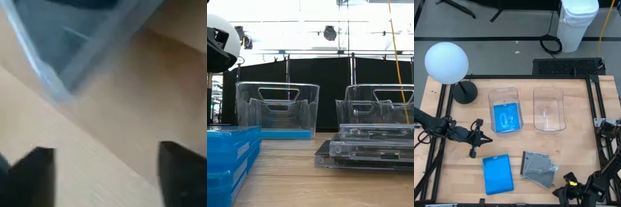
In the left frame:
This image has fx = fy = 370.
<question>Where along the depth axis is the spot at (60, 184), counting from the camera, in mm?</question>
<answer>163 millimeters, roughly.</answer>
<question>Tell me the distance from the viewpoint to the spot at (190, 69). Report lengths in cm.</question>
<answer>11.5 centimeters from the camera.</answer>
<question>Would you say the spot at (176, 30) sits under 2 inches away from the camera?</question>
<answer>no</answer>
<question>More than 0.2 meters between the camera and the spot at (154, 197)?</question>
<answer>no</answer>
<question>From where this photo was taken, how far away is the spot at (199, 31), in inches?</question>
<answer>It's 4.4 inches away.</answer>
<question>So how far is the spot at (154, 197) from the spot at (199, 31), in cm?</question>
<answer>Close to 5.7 centimeters.</answer>
